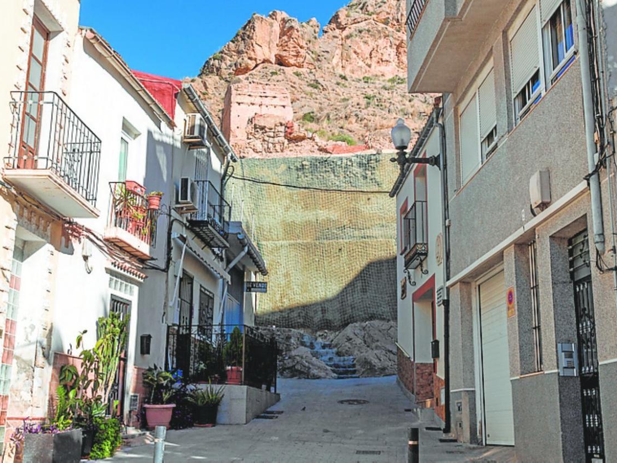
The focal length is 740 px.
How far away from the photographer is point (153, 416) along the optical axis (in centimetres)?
1332

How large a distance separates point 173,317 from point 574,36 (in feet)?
34.4

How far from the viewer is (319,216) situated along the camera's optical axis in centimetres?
4331

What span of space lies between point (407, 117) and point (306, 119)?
9.49 metres

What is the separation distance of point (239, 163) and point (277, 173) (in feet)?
8.49

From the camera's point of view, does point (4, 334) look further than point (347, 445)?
No

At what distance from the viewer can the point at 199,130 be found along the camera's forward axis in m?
16.5

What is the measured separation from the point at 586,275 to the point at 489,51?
4325 millimetres

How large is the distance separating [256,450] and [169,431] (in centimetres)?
288

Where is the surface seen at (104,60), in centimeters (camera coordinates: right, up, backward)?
(-346, 290, -1247)

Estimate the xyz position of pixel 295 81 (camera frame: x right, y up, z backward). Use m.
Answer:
(-1.33, 15.38, -75.32)

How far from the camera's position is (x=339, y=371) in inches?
1001

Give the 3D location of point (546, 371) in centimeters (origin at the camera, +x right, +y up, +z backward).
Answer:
(265, -156, -818)

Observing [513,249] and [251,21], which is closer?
[513,249]

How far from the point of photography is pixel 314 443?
1170 cm

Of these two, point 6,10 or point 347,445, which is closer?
point 6,10

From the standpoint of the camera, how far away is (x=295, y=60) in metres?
78.1

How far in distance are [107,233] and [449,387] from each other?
633 cm

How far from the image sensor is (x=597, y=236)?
6855mm

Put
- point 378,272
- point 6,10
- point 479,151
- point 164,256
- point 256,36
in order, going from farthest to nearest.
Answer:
point 256,36
point 378,272
point 164,256
point 479,151
point 6,10

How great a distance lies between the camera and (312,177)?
4775 cm

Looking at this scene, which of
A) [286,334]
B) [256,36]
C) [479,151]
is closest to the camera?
[479,151]

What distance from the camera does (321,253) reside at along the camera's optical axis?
40.9 metres
